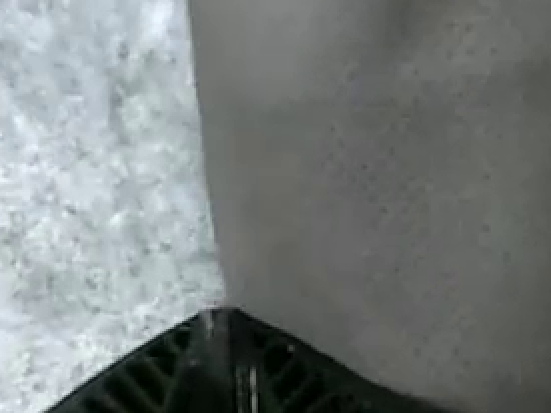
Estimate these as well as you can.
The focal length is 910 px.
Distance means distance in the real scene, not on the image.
Between the point at [407, 5] and the point at [31, 119], the distance is 1.9 inches.
Between the point at [73, 311] and the point at [355, 103], the distance is 2.0 inches.
Between the point at [435, 361] and the point at [435, 307], the distance is 0.4 inches.
In camera coordinates, the point at [355, 103] has a depth of 4.3 inches.
